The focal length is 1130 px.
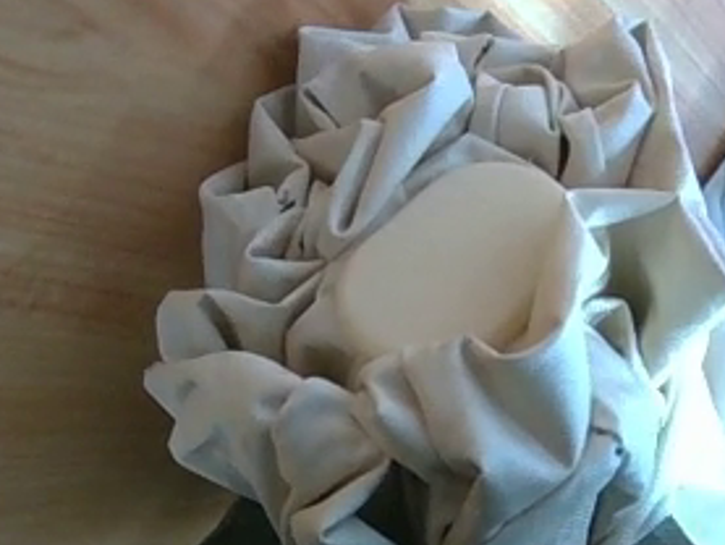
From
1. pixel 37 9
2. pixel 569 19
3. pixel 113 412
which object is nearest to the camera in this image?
pixel 37 9

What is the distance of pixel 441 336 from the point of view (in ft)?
0.328

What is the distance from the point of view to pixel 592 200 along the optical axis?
109mm

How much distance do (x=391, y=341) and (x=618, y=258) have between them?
2.6cm

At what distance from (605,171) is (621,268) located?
0.012 m

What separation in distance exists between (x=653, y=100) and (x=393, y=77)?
29 mm

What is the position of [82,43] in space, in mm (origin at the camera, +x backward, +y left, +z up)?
(-100, 24, 19)

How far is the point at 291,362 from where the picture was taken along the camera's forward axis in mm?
108

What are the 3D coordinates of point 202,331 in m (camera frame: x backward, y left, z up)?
(-0.112, 0.015, -0.006)

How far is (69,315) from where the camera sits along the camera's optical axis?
11.2 centimetres

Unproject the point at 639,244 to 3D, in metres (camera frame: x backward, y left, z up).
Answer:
(-0.111, -0.028, 0.003)

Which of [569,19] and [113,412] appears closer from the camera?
[113,412]

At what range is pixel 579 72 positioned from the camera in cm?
12.9

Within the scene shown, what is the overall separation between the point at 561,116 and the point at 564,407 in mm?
39

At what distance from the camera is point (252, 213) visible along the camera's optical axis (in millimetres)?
116

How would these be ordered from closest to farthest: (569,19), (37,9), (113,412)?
(37,9)
(113,412)
(569,19)

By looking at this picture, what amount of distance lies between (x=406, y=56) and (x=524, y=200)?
2.3 cm

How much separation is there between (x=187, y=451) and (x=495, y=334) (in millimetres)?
32

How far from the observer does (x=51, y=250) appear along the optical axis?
4.23 inches

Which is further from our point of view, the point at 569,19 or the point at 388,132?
the point at 569,19

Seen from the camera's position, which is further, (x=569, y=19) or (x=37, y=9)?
(x=569, y=19)

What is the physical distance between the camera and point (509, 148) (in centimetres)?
12.0

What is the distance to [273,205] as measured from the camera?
0.116 meters
